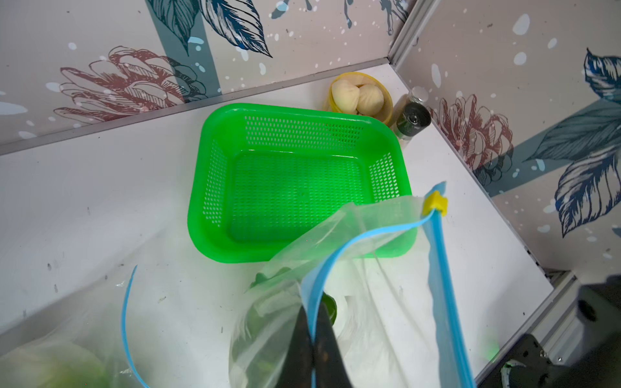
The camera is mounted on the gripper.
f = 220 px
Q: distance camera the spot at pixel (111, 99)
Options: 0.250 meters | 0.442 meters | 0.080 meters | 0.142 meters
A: 0.442 meters
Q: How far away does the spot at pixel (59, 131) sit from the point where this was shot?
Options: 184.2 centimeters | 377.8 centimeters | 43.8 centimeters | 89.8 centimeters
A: 43.8 centimeters
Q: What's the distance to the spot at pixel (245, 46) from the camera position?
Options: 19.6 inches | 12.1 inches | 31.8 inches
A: 19.6 inches
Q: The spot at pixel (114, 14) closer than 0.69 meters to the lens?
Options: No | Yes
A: Yes
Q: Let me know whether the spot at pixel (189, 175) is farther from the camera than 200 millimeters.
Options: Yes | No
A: Yes
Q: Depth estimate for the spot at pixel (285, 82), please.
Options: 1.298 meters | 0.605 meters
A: 0.605 meters
